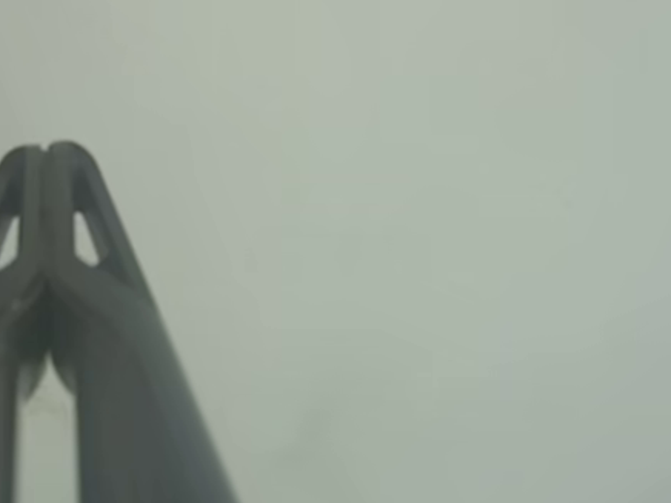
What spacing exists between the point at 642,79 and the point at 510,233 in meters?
0.187

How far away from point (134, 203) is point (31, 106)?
0.143m

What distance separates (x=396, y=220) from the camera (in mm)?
786

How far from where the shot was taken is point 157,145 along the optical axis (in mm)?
657

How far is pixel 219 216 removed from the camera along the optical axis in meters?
0.733

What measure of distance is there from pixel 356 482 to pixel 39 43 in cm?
69.2

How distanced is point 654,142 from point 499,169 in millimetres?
137

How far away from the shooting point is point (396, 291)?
0.858 meters

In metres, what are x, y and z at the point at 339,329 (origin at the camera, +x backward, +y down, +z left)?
(-0.882, 0.083, 0.000)

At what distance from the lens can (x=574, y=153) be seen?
0.776 metres

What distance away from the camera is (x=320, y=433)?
0.972 metres

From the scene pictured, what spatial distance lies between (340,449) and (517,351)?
0.234m

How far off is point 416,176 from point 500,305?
0.207 m

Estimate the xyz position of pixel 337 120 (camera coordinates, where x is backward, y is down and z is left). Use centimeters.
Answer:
(-68.7, -11.3, -0.3)

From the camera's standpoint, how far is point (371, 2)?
2.009ft

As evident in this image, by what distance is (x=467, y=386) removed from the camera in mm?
954

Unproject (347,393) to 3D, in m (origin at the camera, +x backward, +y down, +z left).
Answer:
(-0.946, 0.159, -0.007)

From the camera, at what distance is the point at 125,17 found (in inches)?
22.09
